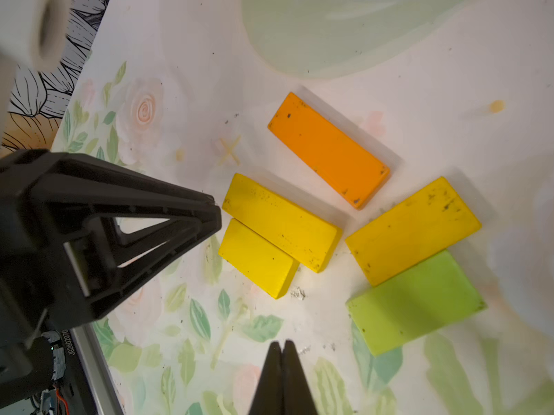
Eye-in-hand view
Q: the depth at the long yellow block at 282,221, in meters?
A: It's 0.160 meters away.
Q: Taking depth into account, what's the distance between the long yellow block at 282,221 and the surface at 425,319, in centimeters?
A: 9.6 centimeters or so.
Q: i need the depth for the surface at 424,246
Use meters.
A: The depth is 0.122 meters.
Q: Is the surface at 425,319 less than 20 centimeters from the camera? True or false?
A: true
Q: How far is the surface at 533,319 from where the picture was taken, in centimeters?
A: Estimated at 10.8 centimeters.
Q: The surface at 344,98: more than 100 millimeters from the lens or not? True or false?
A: true
